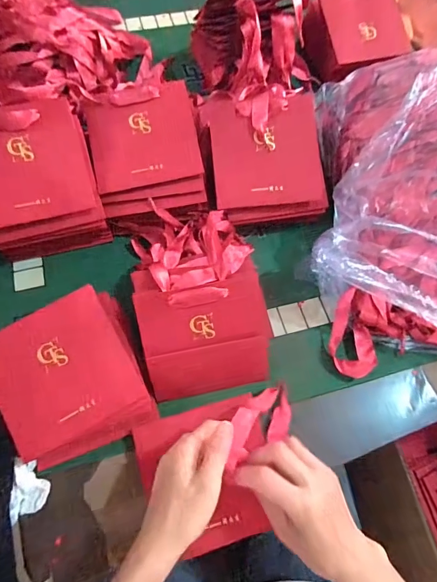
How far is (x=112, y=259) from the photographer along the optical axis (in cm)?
51.7

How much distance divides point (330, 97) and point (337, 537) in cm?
58.8

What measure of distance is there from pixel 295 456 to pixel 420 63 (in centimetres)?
52.9

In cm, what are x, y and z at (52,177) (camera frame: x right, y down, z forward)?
(-20.7, -14.1, 45.8)

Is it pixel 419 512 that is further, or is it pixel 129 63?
pixel 129 63

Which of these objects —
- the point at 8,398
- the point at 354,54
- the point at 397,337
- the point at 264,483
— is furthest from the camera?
the point at 354,54

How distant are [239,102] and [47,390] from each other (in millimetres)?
416

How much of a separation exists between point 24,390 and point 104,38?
0.572m

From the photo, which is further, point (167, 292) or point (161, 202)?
point (161, 202)

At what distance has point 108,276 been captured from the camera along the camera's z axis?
517mm

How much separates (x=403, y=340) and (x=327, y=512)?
0.805 ft

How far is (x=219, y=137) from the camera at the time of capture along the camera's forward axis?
481 millimetres

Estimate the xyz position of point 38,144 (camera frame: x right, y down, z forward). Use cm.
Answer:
(-22.0, -17.9, 44.8)

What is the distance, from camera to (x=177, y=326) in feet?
1.352

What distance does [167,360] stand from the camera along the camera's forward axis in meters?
0.419

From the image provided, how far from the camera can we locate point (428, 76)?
0.471m

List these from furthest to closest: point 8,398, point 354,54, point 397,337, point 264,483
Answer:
point 354,54
point 397,337
point 8,398
point 264,483

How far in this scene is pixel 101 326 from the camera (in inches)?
15.97

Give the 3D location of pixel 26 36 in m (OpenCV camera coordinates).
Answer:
(-0.287, -0.380, 0.548)

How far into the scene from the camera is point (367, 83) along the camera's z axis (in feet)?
1.771

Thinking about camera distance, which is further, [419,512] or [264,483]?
[419,512]

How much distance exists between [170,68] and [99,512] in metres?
0.700

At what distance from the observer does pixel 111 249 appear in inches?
20.34
